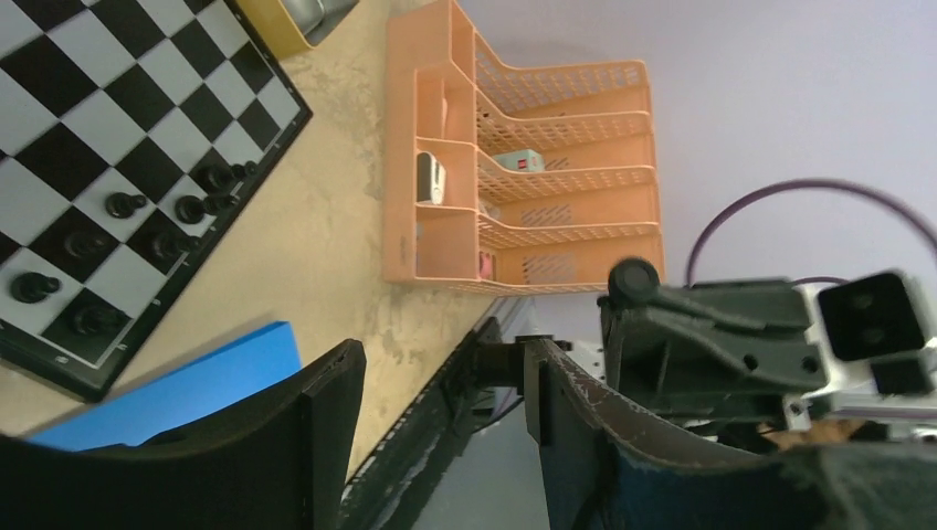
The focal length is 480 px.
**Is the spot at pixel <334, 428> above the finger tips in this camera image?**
No.

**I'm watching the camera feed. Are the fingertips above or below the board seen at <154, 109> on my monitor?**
The fingertips appear below the board seen at <154, 109> in the picture.

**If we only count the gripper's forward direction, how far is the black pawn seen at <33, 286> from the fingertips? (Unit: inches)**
Still 2.7 inches.

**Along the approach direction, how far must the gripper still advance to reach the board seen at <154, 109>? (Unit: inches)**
Approx. 7.6 inches.

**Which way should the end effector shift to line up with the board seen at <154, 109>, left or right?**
Pretty sure it's left.

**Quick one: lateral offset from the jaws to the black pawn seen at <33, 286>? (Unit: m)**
0.211 metres left, roughly.

